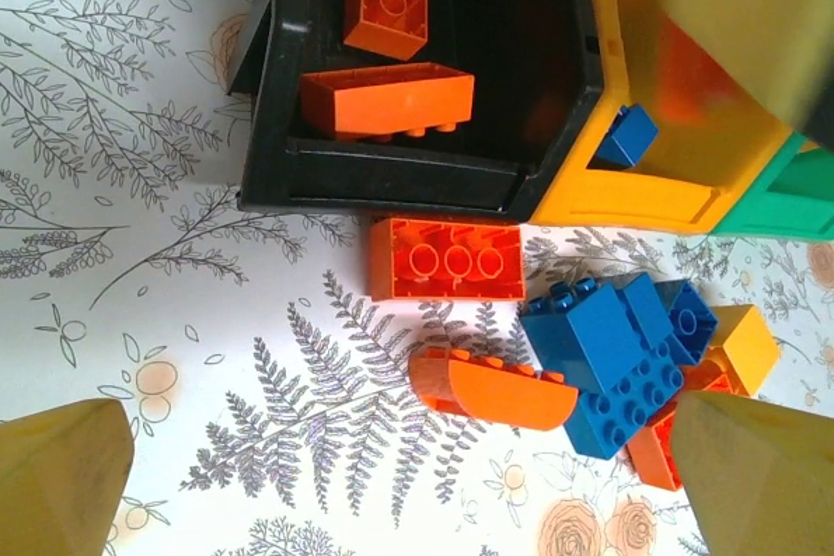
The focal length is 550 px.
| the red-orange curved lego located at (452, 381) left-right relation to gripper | right |
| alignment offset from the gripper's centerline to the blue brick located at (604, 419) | right 9.3 cm, down 11.3 cm |
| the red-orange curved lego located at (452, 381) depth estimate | 19.8 cm |
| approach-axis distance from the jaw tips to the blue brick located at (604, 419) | 11.0 cm |
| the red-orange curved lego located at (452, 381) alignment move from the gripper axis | right 2.0 cm, down 6.7 cm |
